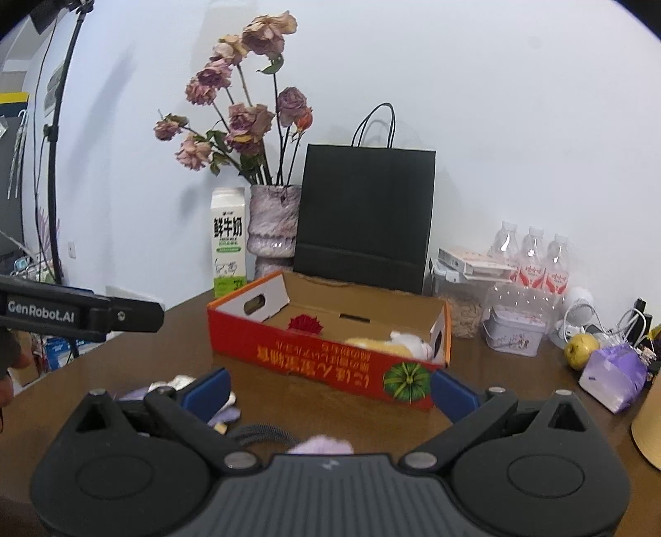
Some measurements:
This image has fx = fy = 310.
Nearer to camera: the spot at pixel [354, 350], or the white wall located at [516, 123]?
the spot at pixel [354, 350]

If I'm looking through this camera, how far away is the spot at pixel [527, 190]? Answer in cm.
51.4 centimeters

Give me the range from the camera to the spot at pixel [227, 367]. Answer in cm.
40.4 centimeters

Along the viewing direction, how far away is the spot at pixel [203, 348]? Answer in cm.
44.1 centimeters

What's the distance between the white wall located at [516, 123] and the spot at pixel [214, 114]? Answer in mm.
753 millimeters

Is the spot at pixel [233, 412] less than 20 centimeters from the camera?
no

